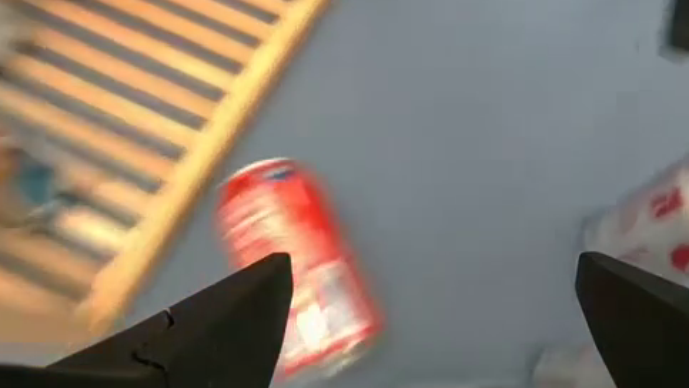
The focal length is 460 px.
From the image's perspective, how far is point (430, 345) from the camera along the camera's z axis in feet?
0.993

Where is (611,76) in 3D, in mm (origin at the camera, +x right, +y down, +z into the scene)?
(238, -105, 385)

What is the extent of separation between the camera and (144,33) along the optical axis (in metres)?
0.360

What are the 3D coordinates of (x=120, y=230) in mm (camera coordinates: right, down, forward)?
(-137, 23, 300)

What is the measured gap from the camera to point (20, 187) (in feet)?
0.906

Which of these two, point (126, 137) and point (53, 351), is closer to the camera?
point (53, 351)

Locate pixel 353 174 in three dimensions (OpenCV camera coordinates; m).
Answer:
(0.007, -0.014, 0.339)

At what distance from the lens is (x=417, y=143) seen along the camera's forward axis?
0.351 meters

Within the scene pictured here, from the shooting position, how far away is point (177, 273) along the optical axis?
30.6 cm

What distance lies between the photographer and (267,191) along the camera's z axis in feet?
0.878

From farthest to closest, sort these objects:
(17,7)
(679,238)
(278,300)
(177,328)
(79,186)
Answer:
(17,7) > (79,186) > (679,238) > (278,300) > (177,328)

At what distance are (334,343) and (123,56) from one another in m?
0.261

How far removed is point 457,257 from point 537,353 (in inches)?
3.31

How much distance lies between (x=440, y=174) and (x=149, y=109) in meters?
0.212

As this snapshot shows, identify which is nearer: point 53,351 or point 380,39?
point 53,351

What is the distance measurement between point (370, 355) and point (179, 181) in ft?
0.543

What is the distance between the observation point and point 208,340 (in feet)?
0.232

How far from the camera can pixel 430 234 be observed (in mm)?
325

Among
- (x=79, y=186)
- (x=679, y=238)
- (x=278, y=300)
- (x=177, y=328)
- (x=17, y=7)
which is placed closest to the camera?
(x=177, y=328)

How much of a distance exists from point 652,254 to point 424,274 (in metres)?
0.143

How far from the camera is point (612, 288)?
8.6cm

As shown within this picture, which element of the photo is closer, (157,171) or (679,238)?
(679,238)

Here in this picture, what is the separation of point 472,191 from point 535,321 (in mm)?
102
